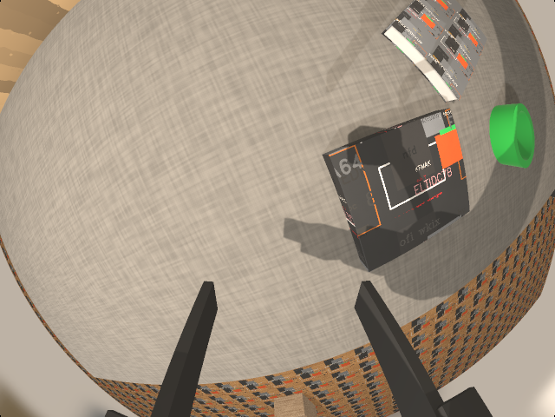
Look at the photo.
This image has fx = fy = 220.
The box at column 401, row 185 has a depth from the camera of 7 inches.
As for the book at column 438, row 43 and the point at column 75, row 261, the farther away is the point at column 75, row 261.
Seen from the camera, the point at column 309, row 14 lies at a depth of 7 inches.
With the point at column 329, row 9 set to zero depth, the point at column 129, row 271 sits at 3 inches.
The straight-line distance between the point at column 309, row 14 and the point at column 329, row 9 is 1 inch.
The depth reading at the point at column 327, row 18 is 7 inches.
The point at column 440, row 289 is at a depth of 10 inches.
